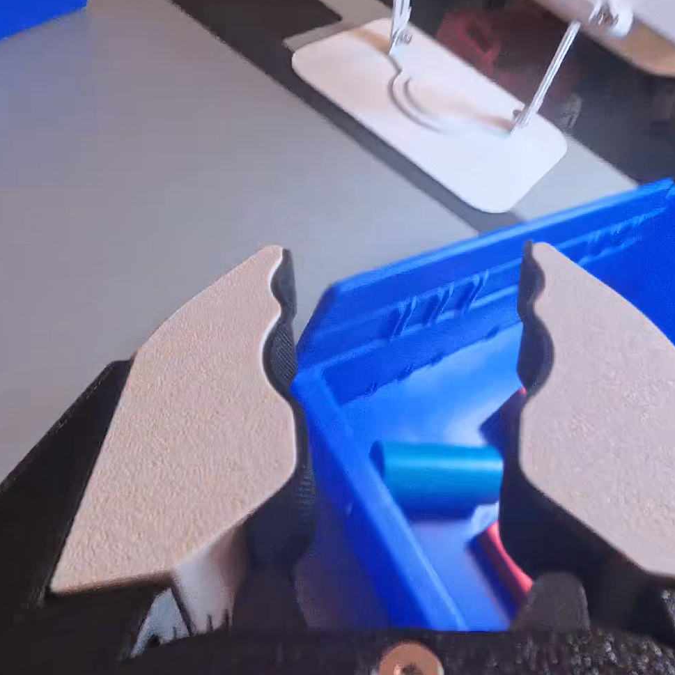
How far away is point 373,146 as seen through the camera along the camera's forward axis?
1.407ft

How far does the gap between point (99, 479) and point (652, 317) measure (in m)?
0.406

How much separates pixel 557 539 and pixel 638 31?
354mm

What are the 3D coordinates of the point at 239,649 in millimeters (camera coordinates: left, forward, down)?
(8, 56, 28)

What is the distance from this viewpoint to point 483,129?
46.8 centimetres

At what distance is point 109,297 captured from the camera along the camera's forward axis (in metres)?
0.312

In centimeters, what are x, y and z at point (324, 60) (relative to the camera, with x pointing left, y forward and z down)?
(0.7, 46.9, -24.0)

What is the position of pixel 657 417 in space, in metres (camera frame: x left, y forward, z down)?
(-0.046, 0.076, 0.011)

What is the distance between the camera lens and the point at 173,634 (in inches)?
2.72

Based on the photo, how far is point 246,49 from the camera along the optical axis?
45.5 centimetres

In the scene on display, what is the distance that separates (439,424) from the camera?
311 mm

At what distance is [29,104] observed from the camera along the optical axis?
0.371m

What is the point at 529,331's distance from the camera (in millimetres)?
99

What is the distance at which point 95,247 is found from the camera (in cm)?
32.7
